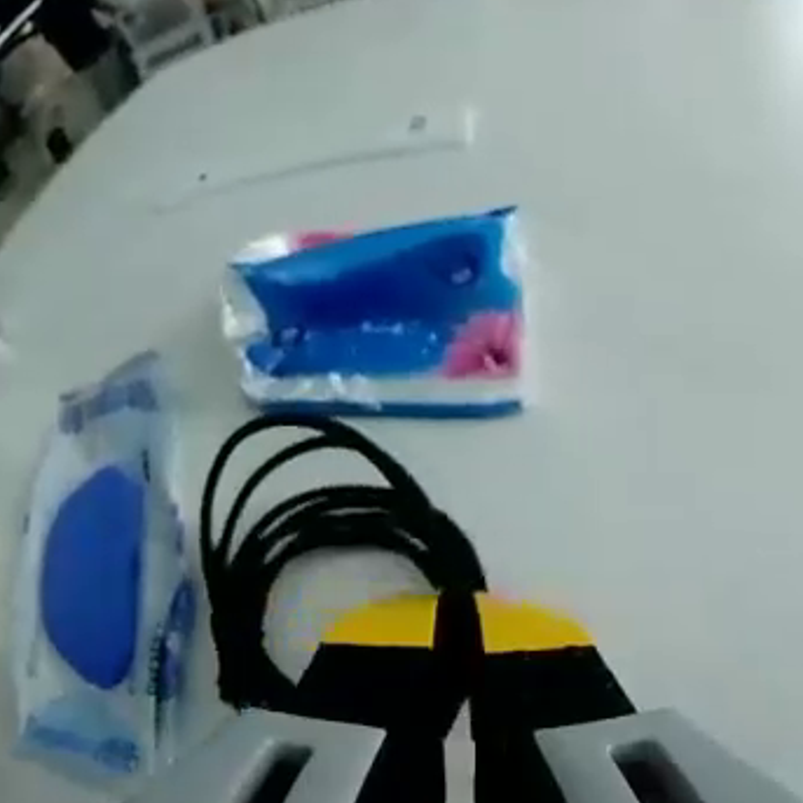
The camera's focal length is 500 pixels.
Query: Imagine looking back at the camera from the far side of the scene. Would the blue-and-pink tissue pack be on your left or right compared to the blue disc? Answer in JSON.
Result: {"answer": "left"}
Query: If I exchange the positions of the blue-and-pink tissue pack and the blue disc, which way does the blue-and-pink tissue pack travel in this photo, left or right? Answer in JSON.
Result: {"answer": "left"}
